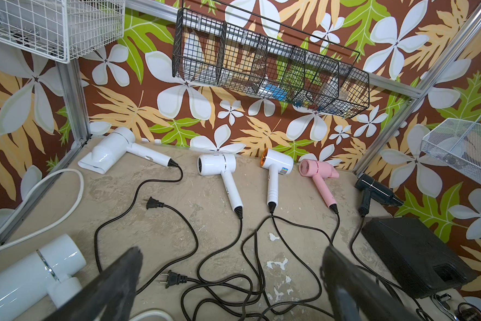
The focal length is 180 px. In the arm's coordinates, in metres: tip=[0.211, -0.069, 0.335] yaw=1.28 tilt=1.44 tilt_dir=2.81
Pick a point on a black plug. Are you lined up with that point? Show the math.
Black plug: at (174, 279)
Spot straight below the gripper: below the image
Offset right in the image ≈ -0.032 m
Offset up in the image ≈ 0.116 m
Image right, in the arm's axes = (cos(yaw), sin(yaw)) = (cos(1.28), sin(1.28)) = (0.287, 0.958)
Image up, in the arm's axes = (-sin(yaw), cos(yaw)) = (-0.958, 0.287)
Move = offset right · image right + offset up · image up = -0.032 · (0.287, 0.958) + 0.116 · (-0.958, 0.287) = (-0.120, 0.003) m
Target = tip + move = (0.211, -0.069) + (-0.120, 0.003) = (0.091, -0.066) m
Distance to move = √((-0.120)² + 0.003²) = 0.120 m
Lined up (within 0.02 m)? 0.120 ≥ 0.02, so no
